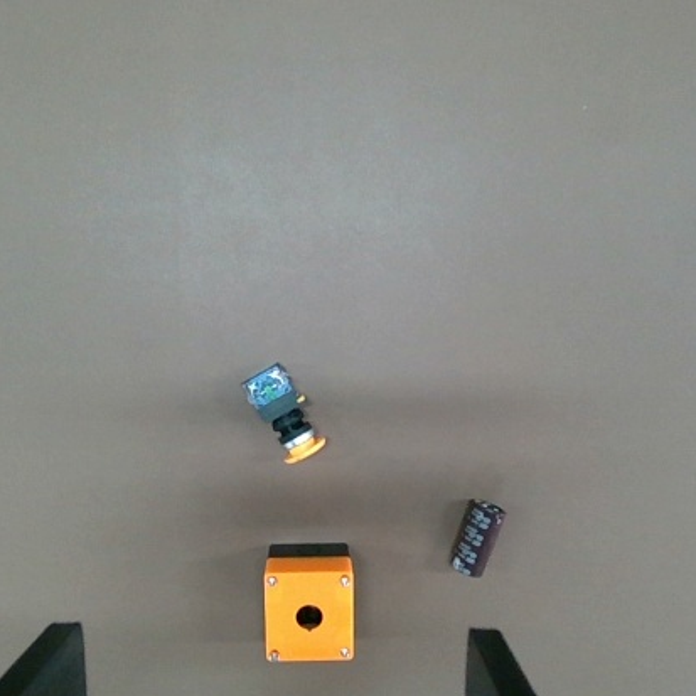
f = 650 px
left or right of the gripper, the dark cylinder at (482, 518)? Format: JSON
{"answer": "right"}
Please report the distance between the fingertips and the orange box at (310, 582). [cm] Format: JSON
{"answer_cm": 36.9}
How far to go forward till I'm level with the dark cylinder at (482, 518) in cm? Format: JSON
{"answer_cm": 38.6}
